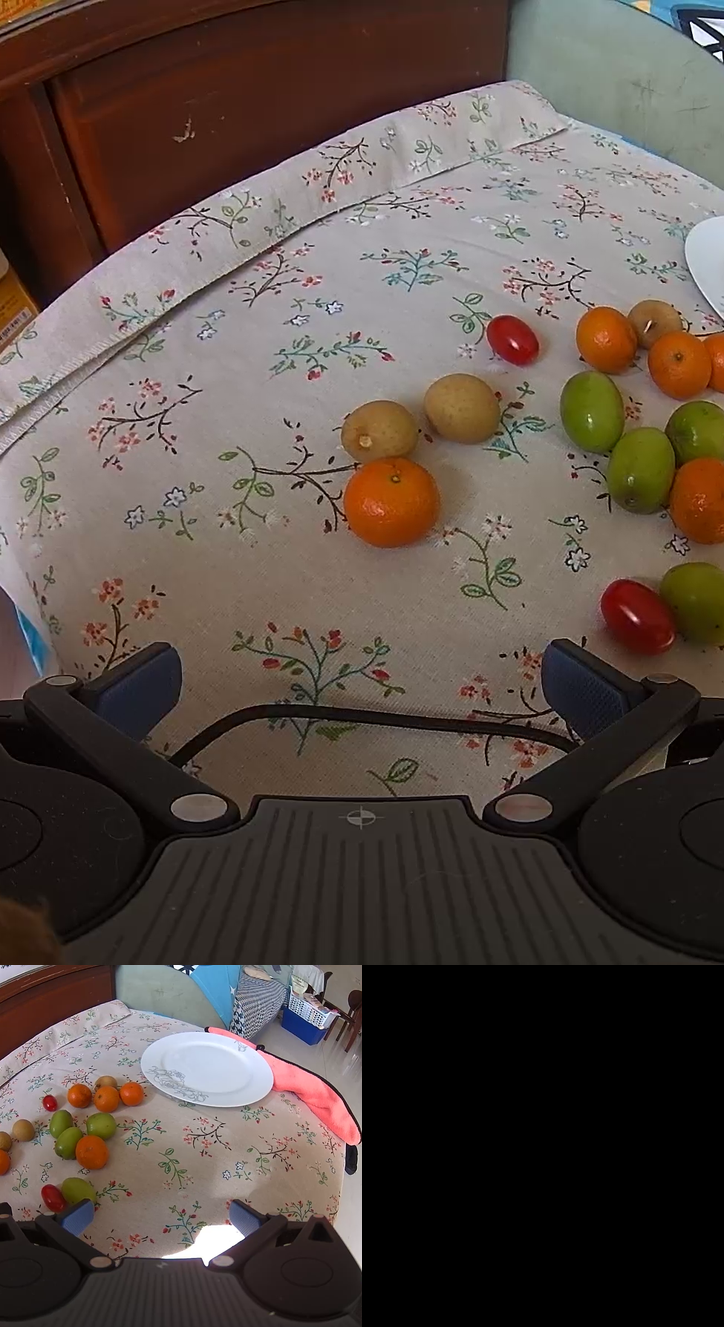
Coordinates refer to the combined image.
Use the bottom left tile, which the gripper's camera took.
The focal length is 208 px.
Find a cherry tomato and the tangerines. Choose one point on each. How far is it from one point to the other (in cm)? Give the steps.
Cherry tomato: pixel (54, 1197), depth ≈ 17.3 cm
Tangerines: pixel (92, 1152), depth ≈ 19.1 cm
Gap in the image plane ≈ 5.5 cm
Depth gap = 19.1 - 17.3 = 1.8 cm
Straight-line distance = sqrt(gap in the image plane^2 + depth gap^2) = sqrt(5.5^2 + 1.8^2) = 5.8 cm
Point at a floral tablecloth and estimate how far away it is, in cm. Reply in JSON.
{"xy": [220, 1154], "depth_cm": 22.4}
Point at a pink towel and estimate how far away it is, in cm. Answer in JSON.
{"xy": [317, 1096], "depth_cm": 26.2}
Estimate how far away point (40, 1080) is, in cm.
28.8
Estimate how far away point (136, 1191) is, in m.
0.20
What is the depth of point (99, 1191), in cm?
19.7
